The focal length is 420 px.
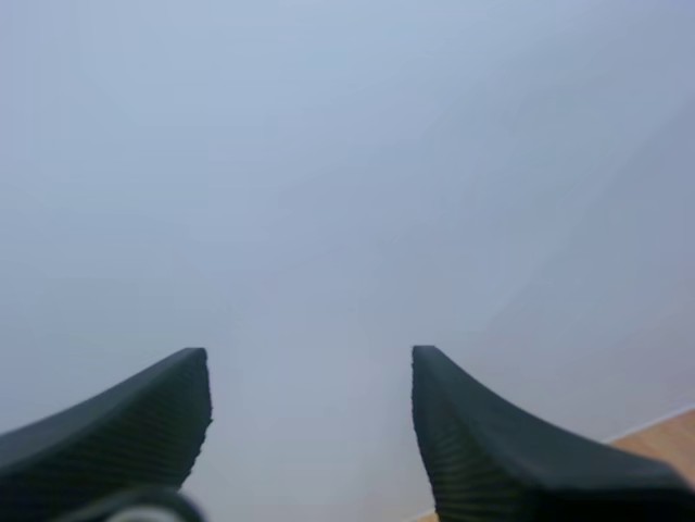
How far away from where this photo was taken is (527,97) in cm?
30.4

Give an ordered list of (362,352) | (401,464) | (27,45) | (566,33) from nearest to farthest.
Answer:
(27,45) → (566,33) → (362,352) → (401,464)

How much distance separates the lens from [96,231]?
0.889 feet

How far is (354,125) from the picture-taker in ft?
0.928

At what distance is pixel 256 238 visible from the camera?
0.297 metres

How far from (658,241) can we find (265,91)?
0.366 m

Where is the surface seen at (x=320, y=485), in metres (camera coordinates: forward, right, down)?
(0.409, -0.034, 0.220)

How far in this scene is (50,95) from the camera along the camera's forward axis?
0.775 feet

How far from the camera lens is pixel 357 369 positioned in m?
0.363

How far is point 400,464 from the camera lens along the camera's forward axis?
42.1 cm

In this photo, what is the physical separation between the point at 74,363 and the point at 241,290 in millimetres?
132

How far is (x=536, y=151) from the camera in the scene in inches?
12.67

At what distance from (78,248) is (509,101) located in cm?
31.1

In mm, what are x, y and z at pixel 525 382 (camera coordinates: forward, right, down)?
(414, 167, 120)

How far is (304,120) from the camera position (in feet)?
0.898

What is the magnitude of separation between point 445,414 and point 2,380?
0.345m

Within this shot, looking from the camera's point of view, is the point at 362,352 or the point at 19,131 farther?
the point at 362,352

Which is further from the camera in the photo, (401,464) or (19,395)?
(401,464)

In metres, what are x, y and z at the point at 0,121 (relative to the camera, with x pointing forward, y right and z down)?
(0.236, -0.200, -0.078)

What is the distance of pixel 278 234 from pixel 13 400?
9.00 inches

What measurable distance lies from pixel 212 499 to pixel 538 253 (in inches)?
14.47

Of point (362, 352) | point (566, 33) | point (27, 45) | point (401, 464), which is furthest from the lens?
point (401, 464)

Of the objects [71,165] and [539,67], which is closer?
[71,165]
